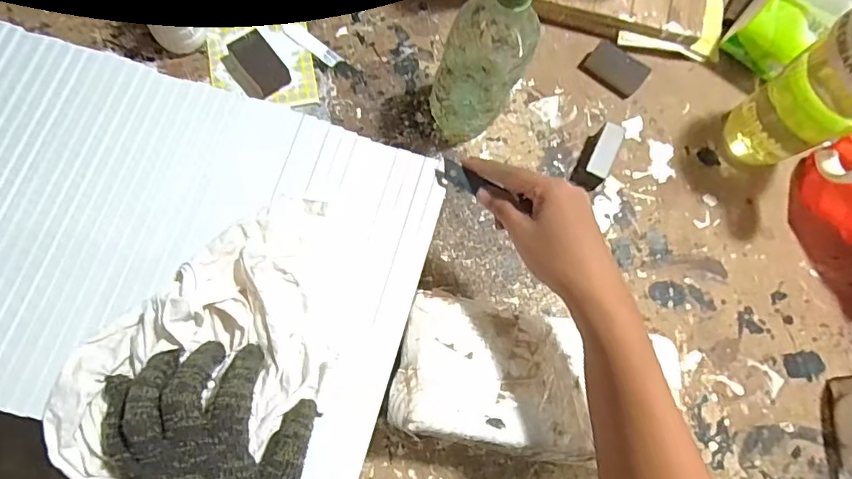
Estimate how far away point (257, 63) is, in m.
0.549
